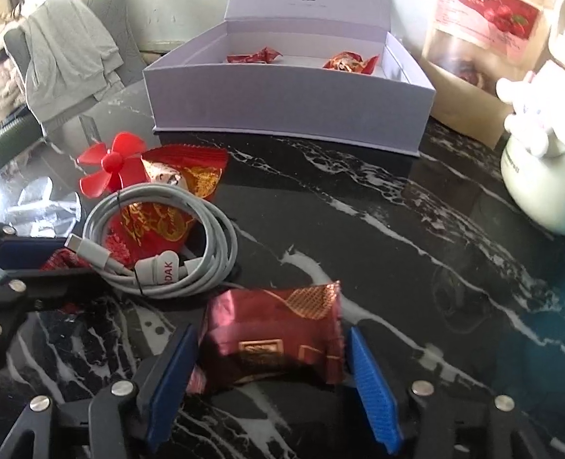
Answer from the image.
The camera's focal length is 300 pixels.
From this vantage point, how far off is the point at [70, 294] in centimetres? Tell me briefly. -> Somewhere near 11.6 cm.
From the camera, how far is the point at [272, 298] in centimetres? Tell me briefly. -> 11.4 cm from the camera.
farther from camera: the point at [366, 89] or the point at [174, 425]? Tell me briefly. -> Looks like the point at [366, 89].
